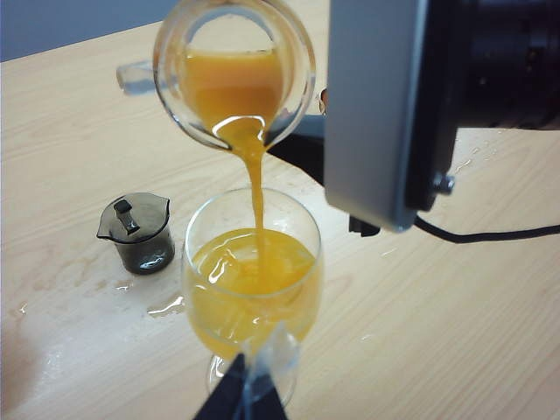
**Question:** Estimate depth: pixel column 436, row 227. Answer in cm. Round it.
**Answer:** 46 centimeters

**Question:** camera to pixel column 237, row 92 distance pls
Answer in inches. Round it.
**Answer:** 6 inches

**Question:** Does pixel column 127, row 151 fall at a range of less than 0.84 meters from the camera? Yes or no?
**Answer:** yes

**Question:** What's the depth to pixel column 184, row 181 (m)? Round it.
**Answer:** 0.47 meters

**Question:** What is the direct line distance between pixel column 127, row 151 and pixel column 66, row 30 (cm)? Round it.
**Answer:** 29 centimeters

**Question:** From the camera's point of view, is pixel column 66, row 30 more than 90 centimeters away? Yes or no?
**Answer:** no

